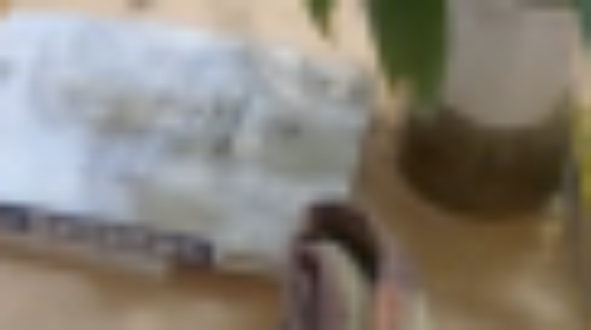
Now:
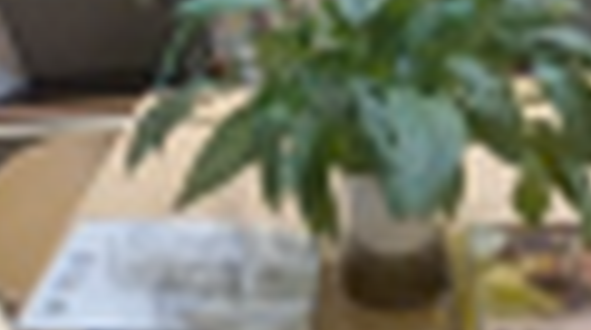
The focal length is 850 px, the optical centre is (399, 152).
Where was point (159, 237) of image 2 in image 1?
[120, 47]
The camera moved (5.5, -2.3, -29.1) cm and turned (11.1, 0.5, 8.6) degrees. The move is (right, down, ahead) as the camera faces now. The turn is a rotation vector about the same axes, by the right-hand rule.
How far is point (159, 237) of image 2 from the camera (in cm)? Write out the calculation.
Match in image 1: (120, 47)
Lens distortion: too large to triangulate
Depth ≈ 79.1 cm
